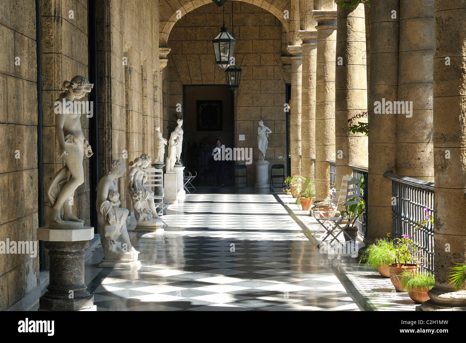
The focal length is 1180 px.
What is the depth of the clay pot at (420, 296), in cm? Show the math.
Edge pixels: (408, 295), (428, 295)
Actual size ~ 18.3 cm
Size in pixels = 428 - 408 = 20 px
Depth = focal length * actual size / size in pixels = 1180 * 18.3 / 20 = 1079.7 cm
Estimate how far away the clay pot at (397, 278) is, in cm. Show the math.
Edge pixels: (388, 269), (417, 269)
Actual size ~ 29.7 cm
Size in pixels = 417 - 388 = 29 px
Depth = focal length * actual size / size in pixels = 1180 * 29.7 / 29 = 1208.5 cm
